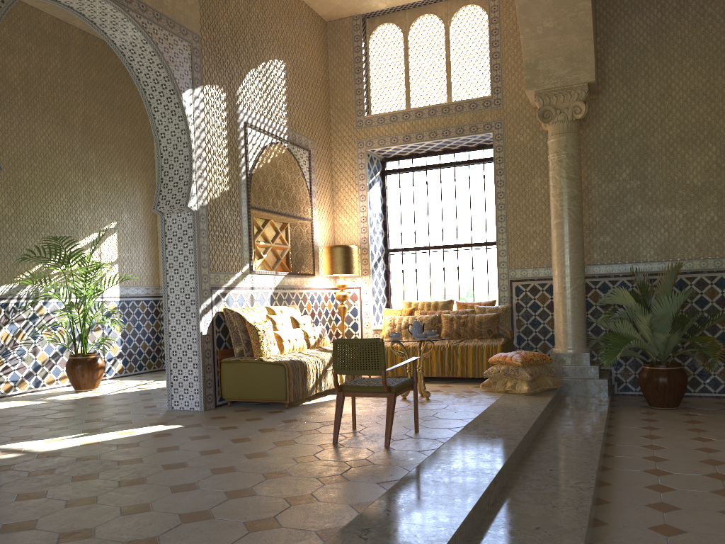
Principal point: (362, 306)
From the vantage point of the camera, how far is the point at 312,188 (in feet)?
43.8

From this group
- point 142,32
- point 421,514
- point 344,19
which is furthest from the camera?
point 344,19

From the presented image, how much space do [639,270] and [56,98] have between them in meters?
12.3

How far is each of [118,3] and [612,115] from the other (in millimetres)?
8800

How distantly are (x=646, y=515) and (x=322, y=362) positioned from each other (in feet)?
19.7

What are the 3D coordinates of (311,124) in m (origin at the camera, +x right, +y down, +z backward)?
(-1.08, -3.91, -13.43)

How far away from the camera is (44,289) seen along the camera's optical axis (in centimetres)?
1309

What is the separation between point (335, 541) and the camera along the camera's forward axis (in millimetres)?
4267

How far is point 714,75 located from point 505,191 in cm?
414

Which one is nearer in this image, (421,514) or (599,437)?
(421,514)

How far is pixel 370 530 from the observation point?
4.44 metres

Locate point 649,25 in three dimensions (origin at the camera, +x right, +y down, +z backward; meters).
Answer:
(5.34, -5.23, -11.66)

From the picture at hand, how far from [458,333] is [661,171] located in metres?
4.82

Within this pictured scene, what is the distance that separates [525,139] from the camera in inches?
495

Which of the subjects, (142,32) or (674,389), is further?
(674,389)

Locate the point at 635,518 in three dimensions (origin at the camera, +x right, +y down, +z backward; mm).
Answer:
(2402, 1857, -5517)

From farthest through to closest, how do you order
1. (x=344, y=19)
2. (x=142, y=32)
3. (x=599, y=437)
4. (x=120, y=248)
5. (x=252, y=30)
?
(x=120, y=248) → (x=344, y=19) → (x=252, y=30) → (x=142, y=32) → (x=599, y=437)

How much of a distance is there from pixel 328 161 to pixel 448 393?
6269 mm

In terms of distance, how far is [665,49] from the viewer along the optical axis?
38.0 ft

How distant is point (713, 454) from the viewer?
753 cm

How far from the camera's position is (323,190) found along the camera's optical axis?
13871 millimetres

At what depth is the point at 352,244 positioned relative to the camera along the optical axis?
1412 centimetres

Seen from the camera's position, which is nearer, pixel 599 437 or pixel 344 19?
pixel 599 437
